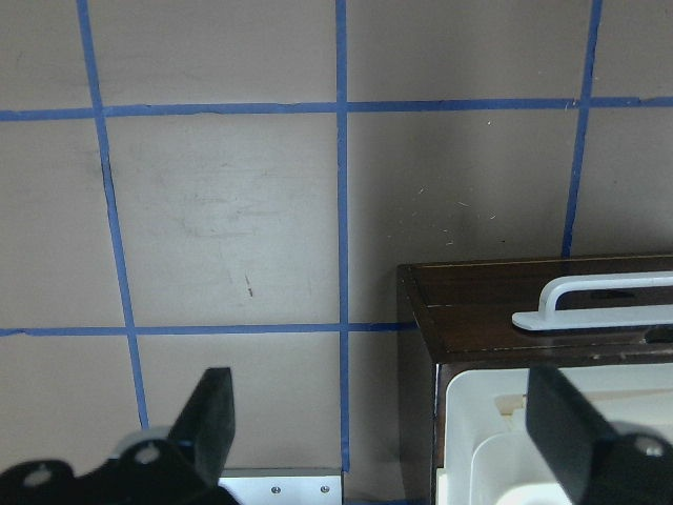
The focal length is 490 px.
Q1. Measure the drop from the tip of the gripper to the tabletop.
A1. 36.1 cm

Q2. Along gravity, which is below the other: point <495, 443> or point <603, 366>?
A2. point <603, 366>

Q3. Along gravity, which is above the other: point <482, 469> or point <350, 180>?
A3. point <482, 469>

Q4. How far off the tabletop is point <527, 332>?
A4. 17.4 cm

